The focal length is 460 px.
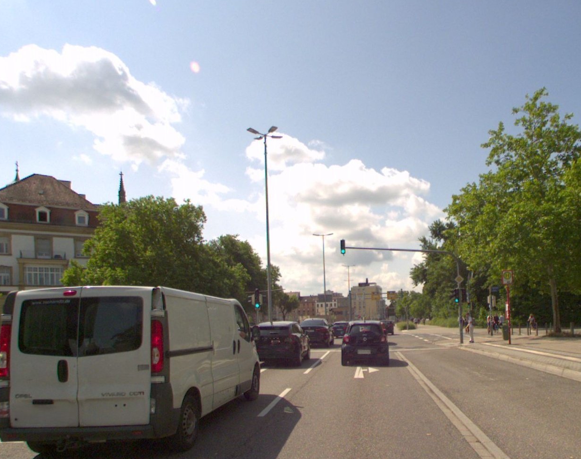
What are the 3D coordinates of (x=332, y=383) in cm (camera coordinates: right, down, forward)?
(98, 354, 1019)

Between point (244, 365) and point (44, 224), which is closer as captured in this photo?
point (244, 365)

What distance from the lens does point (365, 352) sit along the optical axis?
14439 millimetres

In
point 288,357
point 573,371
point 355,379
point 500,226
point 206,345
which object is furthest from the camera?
point 500,226

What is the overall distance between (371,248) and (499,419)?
21639 millimetres

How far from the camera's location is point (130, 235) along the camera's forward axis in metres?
50.6

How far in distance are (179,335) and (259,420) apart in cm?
212

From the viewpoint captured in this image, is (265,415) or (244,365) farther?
(244,365)

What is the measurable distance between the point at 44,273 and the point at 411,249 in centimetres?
5220

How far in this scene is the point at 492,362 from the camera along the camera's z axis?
12.8 meters

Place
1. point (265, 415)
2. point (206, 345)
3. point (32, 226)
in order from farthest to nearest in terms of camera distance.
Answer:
point (32, 226)
point (265, 415)
point (206, 345)

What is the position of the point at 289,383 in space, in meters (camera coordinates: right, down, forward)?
(-0.02, 3.58, 10.45)

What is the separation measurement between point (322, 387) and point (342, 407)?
2.39m

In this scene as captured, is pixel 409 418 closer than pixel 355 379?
Yes

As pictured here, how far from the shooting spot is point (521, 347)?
601 inches

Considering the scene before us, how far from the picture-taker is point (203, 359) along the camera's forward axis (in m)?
6.01

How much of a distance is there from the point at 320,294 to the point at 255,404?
163 feet

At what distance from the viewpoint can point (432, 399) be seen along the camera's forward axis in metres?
7.68

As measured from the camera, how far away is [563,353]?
12.3 metres

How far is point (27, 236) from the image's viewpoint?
2563 inches

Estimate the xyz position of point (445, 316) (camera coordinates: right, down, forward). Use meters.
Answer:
(24.47, 13.33, 68.46)

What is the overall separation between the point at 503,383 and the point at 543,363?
2.84 m

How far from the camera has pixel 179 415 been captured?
519 cm
